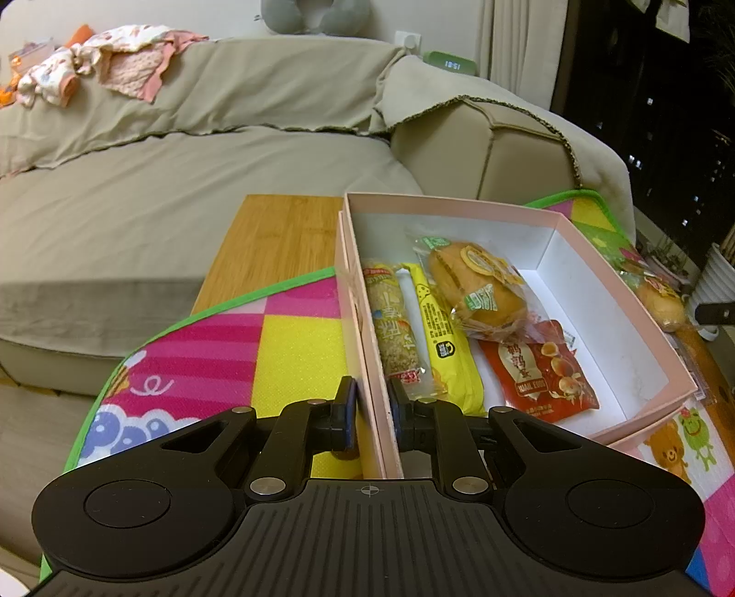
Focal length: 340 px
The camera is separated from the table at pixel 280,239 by 31 centimetres.
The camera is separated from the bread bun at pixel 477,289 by 19 centimetres.
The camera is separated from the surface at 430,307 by 21 centimetres.
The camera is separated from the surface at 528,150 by 35 centimetres.
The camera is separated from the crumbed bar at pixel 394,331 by 19 centimetres.
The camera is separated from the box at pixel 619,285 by 19 centimetres.
